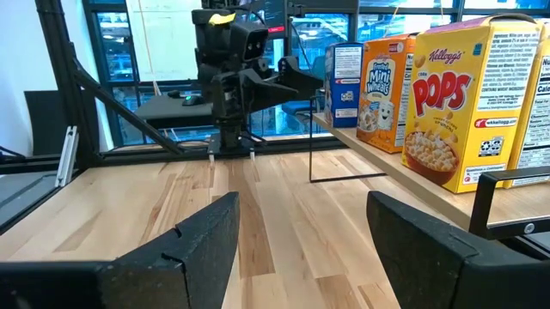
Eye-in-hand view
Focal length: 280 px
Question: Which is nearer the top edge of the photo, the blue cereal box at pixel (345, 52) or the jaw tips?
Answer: the blue cereal box at pixel (345, 52)

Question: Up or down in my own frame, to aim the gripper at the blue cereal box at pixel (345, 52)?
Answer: up

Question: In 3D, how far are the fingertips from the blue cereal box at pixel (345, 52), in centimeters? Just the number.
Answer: 34.8

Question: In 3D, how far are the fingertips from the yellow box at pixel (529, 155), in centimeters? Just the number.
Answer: 19.0

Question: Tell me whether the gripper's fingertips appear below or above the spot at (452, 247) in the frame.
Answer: above

